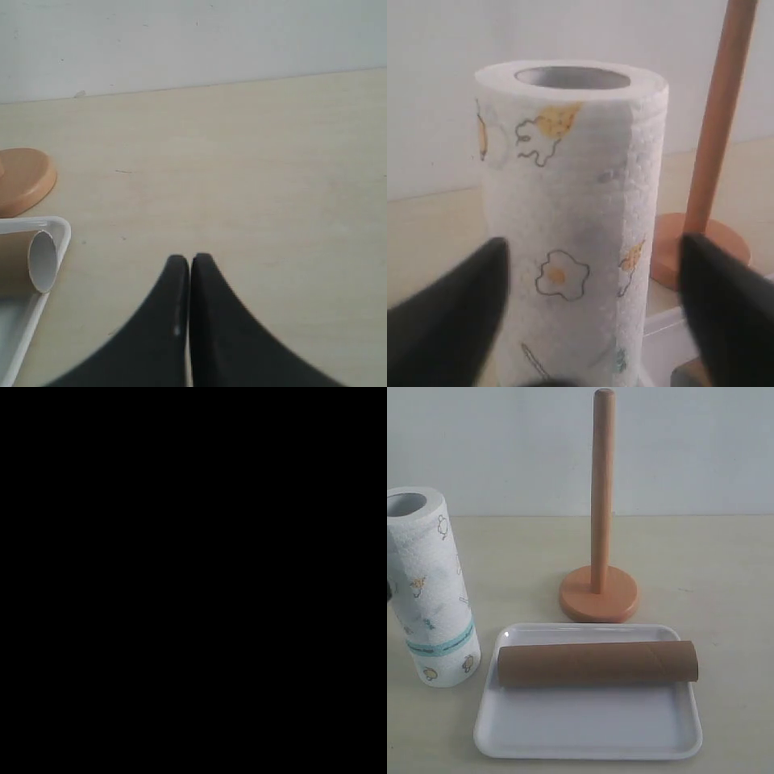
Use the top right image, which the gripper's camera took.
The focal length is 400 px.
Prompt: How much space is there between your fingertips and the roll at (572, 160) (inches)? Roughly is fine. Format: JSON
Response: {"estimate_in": 2}

